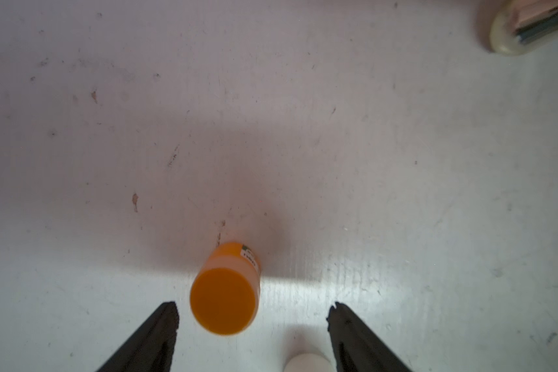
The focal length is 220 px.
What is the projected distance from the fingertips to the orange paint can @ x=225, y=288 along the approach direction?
about 1.1 cm
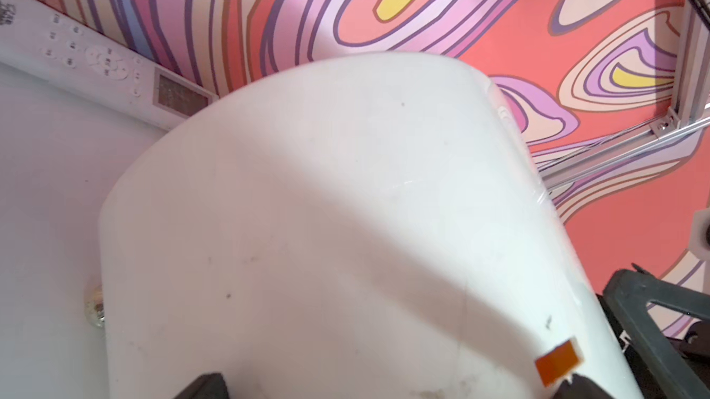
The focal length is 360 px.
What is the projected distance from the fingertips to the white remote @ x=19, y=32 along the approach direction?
about 17.6 cm
